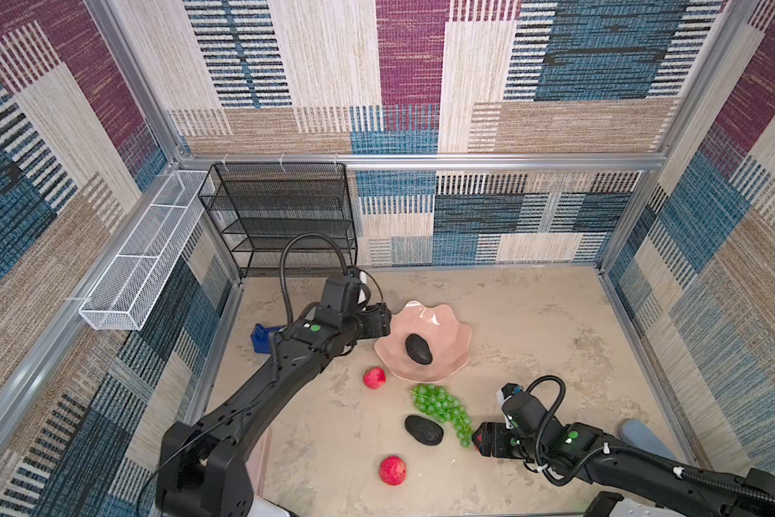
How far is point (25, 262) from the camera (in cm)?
57.7
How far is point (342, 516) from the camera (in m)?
0.790
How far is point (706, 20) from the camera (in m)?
0.763
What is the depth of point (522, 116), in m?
0.901
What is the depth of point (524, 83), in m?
0.844
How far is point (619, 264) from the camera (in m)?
1.205
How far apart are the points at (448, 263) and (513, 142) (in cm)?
43.2
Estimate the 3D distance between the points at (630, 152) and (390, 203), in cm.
63.4
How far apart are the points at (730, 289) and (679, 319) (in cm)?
17.2
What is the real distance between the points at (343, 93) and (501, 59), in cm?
34.2
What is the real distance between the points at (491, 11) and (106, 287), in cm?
88.1
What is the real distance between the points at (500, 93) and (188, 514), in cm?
94.4
